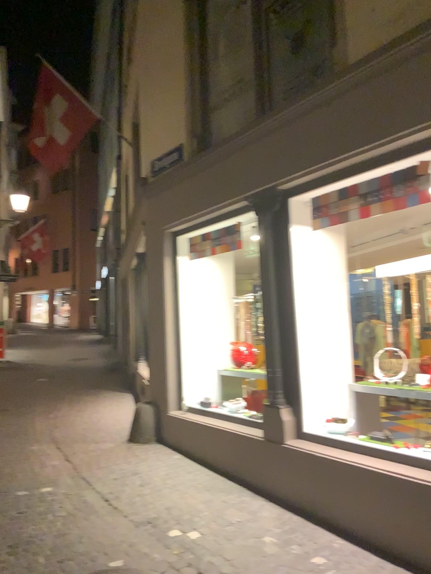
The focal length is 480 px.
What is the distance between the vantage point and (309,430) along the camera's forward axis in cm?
434

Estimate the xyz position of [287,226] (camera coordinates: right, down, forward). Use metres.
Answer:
(0.67, -0.50, 4.40)

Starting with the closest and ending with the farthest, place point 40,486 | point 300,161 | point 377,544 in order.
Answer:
point 377,544 < point 300,161 < point 40,486

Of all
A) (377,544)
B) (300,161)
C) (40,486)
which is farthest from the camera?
(40,486)

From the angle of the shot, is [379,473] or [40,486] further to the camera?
[40,486]

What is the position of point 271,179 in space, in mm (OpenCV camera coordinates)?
(526, -936, 4406)

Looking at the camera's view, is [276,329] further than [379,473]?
Yes

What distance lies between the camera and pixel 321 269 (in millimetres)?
4527

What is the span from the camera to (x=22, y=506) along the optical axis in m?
3.94

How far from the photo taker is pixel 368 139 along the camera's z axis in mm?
3502

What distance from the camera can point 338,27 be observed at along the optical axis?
389 cm

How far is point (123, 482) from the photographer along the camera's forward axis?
453 centimetres

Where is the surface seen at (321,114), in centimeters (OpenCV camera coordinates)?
(86, -134, 384)

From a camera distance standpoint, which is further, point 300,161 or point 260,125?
point 260,125

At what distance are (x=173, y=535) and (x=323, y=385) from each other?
1.81 m

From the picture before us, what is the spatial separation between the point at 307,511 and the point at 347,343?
60.9 inches

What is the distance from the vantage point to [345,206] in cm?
392

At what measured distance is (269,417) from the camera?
4367 mm

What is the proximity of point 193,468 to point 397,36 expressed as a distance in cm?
424

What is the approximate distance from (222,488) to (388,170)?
3.10 meters

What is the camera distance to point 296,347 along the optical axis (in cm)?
433

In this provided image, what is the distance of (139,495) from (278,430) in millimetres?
1357

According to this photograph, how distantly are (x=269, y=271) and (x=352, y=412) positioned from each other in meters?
1.49
